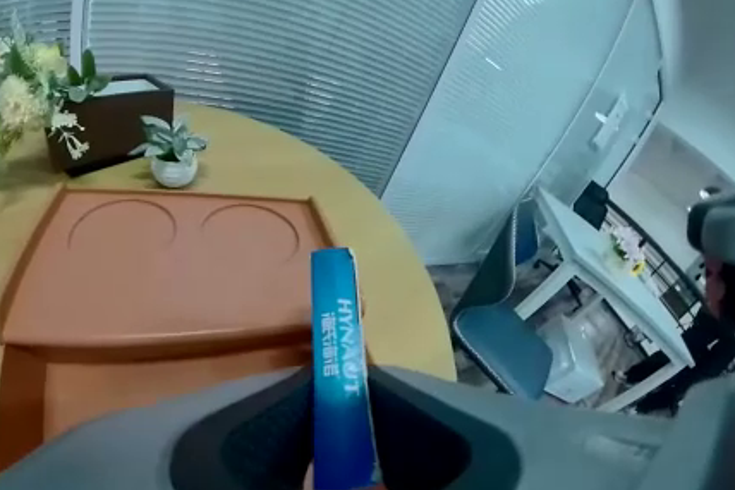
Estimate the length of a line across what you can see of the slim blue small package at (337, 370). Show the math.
Actual span ~ 2.2 cm
Edge pixels: (313, 370), (367, 370)
Span in pixels = 367 - 313 = 54 px
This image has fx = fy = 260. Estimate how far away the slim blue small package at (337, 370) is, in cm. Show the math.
Distance = focal length * actual span / span in pixels = 260 * 2.2 / 54 = 10.6 cm
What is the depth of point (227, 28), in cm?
52.9
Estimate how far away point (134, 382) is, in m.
0.138
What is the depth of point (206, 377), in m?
0.164
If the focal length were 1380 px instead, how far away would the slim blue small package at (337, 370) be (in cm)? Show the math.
Distance = focal length * actual span / span in pixels = 1380 * 2.2 / 54 = 56.2 cm
